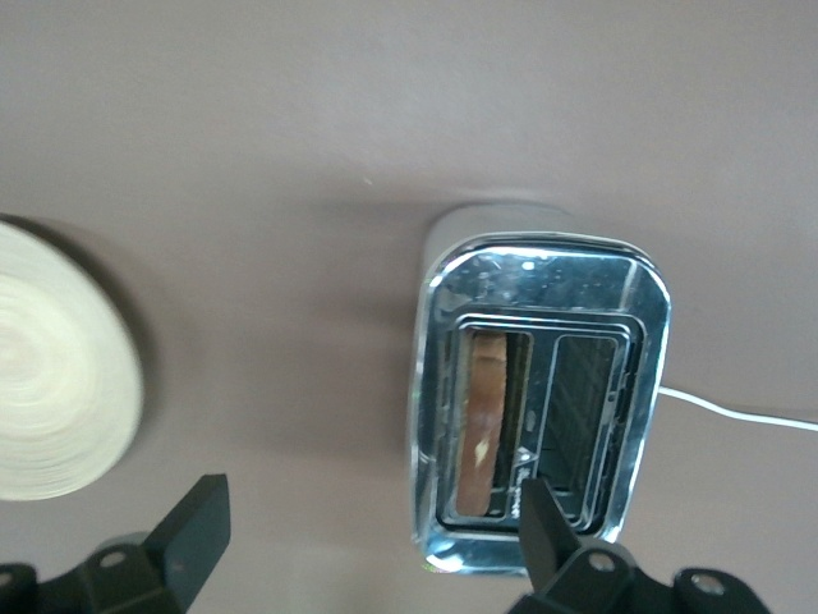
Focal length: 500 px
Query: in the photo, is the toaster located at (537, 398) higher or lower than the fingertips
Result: higher
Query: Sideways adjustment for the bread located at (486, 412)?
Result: right by 57 millimetres
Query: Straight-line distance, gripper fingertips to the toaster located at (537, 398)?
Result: 178 millimetres
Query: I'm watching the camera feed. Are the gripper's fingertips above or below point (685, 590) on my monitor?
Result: above
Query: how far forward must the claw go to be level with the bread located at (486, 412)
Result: 133 millimetres
